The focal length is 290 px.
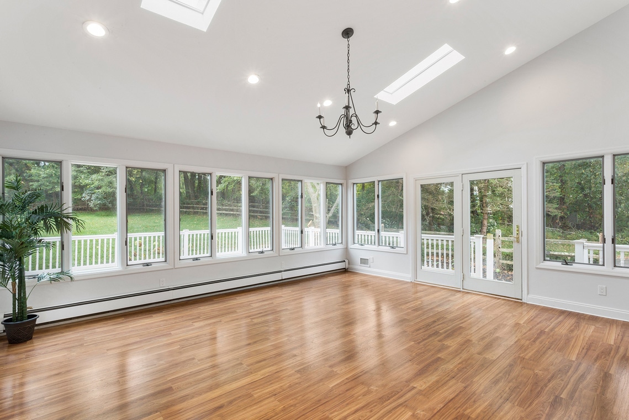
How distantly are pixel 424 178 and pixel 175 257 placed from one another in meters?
4.79

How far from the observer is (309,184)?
674cm

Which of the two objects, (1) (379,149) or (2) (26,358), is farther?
(1) (379,149)

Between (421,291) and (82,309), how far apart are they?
5.22 meters

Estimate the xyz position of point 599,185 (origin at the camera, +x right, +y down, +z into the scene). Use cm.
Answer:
(394, -33, 405)

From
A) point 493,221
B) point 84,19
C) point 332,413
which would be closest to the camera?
point 332,413

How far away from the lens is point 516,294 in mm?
4730

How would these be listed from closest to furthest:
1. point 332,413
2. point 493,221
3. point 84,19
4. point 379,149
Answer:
1. point 332,413
2. point 84,19
3. point 493,221
4. point 379,149

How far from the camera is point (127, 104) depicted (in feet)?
12.0

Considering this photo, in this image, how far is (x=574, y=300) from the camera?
4.18 metres

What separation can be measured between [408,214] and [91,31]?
5.52m

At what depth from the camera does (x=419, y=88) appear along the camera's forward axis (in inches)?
185

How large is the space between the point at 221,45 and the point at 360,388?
3492mm

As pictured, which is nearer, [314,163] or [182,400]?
[182,400]

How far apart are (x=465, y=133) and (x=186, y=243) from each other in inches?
207

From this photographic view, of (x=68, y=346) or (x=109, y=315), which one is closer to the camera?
(x=68, y=346)

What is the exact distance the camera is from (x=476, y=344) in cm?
316

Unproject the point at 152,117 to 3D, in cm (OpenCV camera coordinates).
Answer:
(-222, -126, 401)

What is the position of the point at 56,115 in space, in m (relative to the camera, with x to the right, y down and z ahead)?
(-3.17, -1.16, 3.60)

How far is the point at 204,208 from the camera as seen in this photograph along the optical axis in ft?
16.8

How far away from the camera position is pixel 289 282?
20.1ft

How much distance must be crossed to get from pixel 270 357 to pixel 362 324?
1.36 m

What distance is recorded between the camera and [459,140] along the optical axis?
5.35 m
